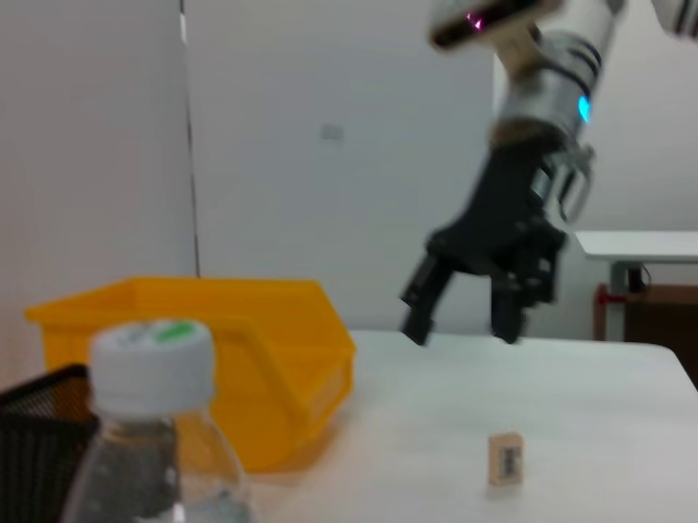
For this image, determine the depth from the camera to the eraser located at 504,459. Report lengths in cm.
43.8 cm
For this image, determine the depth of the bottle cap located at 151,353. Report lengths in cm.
16.4 cm
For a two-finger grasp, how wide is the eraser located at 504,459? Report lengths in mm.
23 mm
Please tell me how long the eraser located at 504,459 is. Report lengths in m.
0.037 m
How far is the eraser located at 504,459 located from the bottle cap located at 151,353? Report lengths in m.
0.331 m
